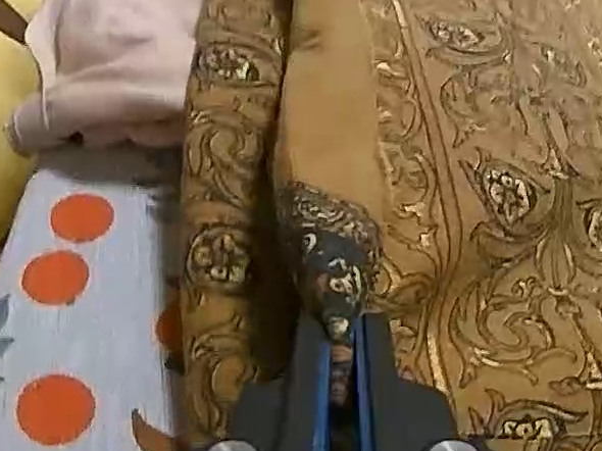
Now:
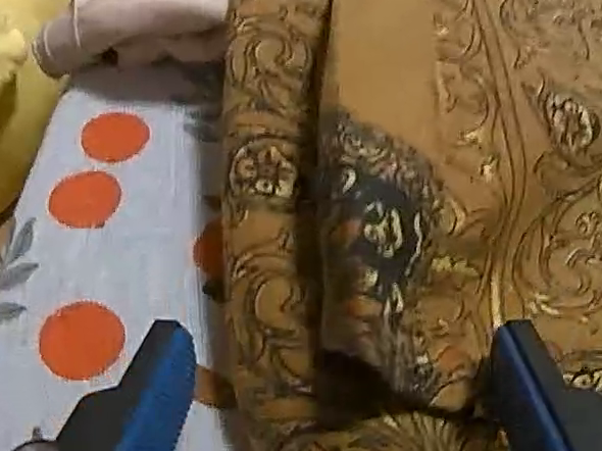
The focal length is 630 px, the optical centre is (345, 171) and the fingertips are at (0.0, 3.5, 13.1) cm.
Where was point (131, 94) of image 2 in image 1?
[97, 175]
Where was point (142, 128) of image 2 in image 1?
[107, 209]
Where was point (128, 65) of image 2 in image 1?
[93, 147]
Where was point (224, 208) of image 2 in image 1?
[183, 292]
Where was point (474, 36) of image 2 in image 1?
[416, 117]
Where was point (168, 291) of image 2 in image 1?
[134, 364]
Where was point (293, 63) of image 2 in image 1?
[245, 154]
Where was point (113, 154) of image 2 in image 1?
[81, 235]
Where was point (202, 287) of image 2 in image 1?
[164, 361]
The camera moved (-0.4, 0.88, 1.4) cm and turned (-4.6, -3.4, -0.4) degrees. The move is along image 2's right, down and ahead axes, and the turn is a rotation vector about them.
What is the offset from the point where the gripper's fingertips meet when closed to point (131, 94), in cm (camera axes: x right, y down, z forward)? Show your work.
Match in image 1: (97, 175)
Lens distortion: too large to triangulate
Estimated depth ≈ 18.5 cm
Right of the camera ≈ -6.6 cm
Down from the camera ≈ -2.4 cm
From the fingertips = (right, down, depth) − fingertips = (-6.6, -2.4, 18.5) − (0.0, 3.5, 13.1) = (-6.6, -5.9, 5.4) cm
Between the fingers? no
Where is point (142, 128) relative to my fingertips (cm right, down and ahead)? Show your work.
Match in image 1: (107, 209)
Lens distortion: too large to triangulate
Estimated depth ≈ 17.6 cm
Right of the camera ≈ -5.9 cm
Down from the camera ≈ -1.3 cm
From the fingertips = (right, down, depth) − fingertips = (-5.9, -1.3, 17.6) − (0.0, 3.5, 13.1) = (-5.9, -4.8, 4.5) cm
Between the fingers? no
